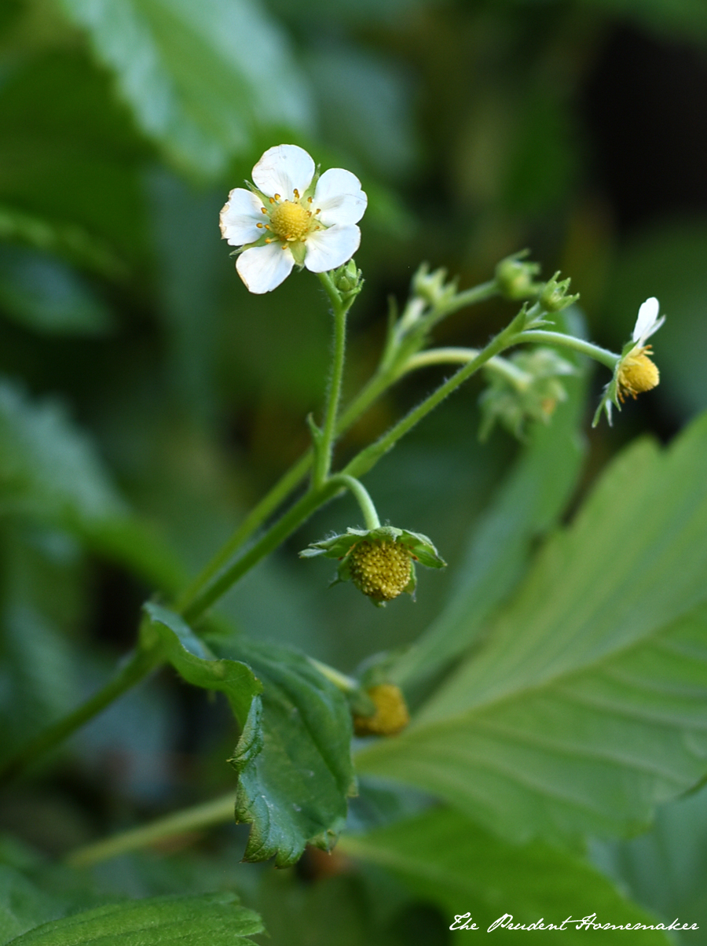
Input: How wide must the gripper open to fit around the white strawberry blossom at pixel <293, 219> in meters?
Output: The real width of the white strawberry blossom at pixel <293, 219> is roughly 0.015 m.
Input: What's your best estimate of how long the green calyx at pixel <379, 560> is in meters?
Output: End to end, the green calyx at pixel <379, 560> spans about 0.015 m.
